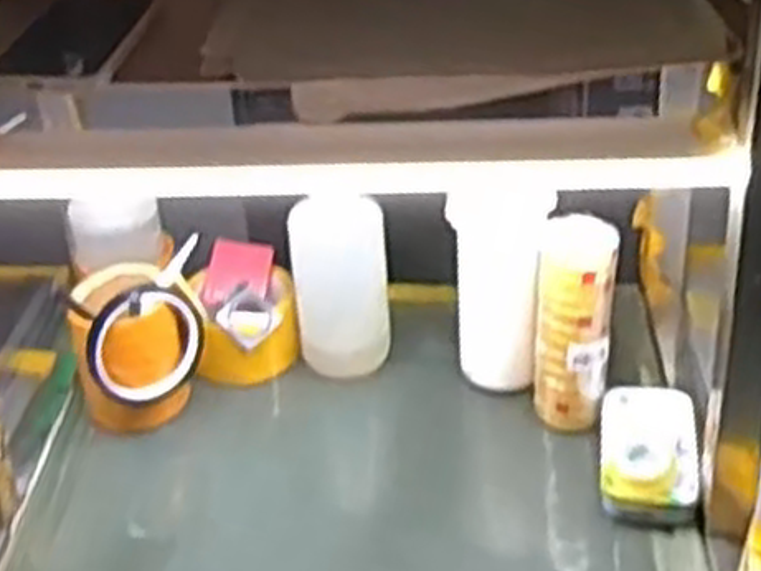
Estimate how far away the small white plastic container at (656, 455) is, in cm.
84.1
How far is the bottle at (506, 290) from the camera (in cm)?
89.0
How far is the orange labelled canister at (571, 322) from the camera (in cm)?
85.6
